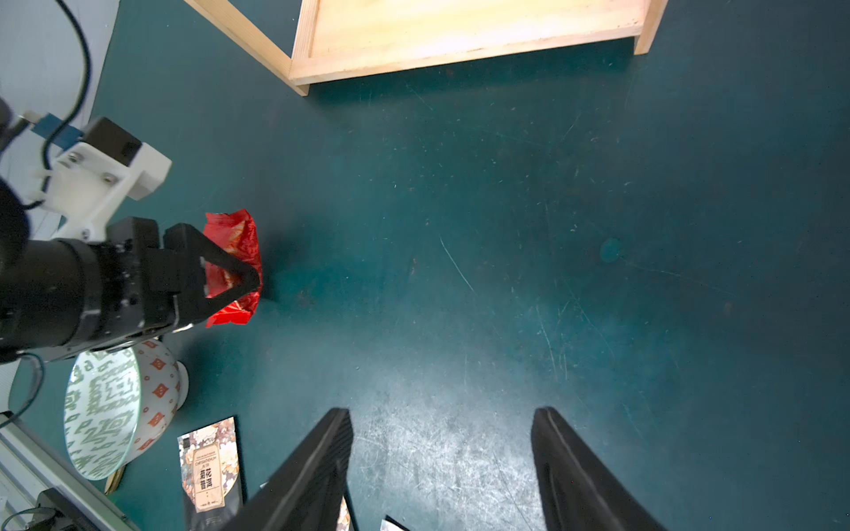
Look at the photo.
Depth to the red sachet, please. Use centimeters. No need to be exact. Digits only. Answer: 26
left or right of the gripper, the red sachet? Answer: left
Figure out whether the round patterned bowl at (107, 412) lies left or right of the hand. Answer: left
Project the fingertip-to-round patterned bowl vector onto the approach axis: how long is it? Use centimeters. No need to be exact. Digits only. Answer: 14
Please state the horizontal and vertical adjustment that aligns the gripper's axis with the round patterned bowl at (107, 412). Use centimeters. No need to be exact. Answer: left by 33; down by 17
